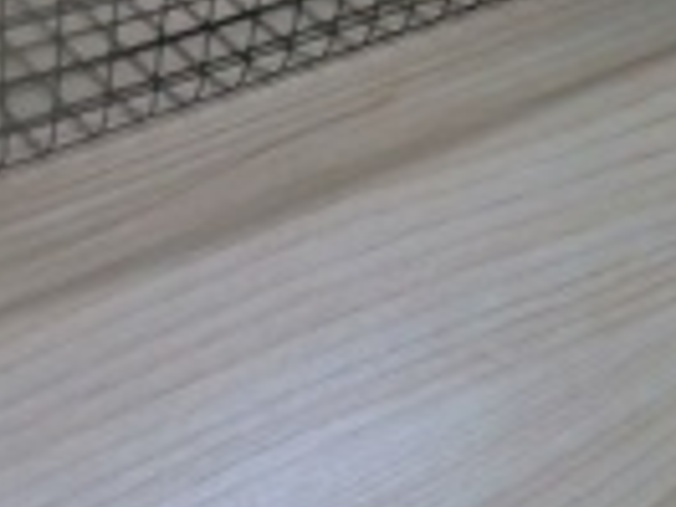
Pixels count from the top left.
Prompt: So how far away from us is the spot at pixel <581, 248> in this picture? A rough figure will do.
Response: 26 cm

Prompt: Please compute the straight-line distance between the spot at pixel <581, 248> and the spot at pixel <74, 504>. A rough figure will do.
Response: 13 cm

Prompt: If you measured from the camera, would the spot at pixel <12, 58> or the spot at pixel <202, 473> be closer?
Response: The spot at pixel <202, 473>

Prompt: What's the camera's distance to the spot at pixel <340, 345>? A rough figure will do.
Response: 23 cm

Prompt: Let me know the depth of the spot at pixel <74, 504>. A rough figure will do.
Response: 19 cm

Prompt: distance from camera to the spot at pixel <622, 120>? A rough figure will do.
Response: 30 cm

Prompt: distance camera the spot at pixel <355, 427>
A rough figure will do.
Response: 21 cm

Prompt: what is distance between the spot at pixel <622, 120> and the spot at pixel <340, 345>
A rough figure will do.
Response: 11 cm

